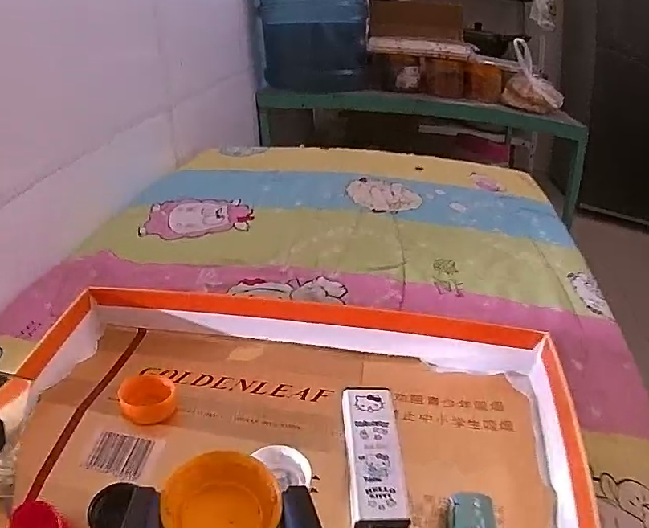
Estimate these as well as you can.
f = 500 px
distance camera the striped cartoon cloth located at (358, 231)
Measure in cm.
Roughly 46.4cm.
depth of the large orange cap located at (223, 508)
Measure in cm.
It's roughly 10.7cm from the lens.
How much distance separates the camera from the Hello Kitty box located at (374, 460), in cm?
It's about 21.1cm away.
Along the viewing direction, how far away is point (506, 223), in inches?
19.9in.
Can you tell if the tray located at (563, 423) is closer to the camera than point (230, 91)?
yep
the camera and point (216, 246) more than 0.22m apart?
yep
